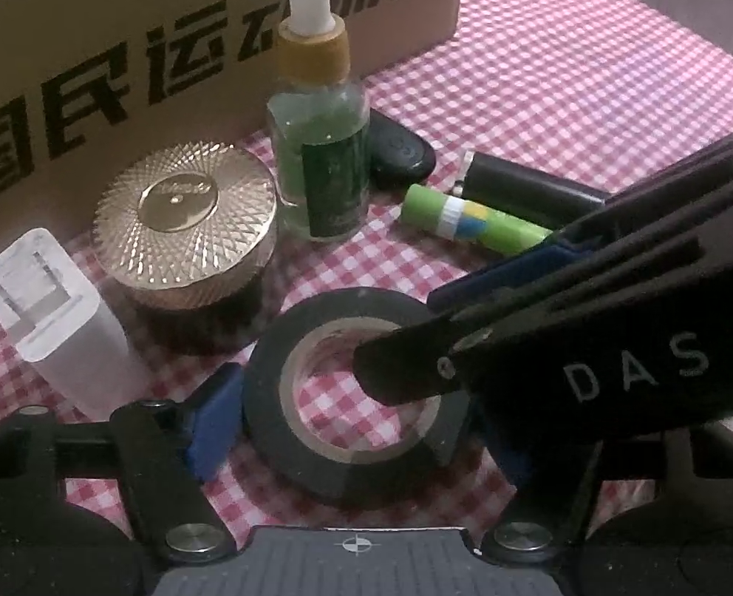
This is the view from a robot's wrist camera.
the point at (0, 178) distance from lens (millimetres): 152
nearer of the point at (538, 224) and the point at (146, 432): point at (146, 432)
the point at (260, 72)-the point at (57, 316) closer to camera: point at (57, 316)
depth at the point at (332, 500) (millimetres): 142
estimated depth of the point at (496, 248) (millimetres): 188
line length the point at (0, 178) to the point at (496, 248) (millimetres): 172
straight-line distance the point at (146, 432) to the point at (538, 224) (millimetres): 150
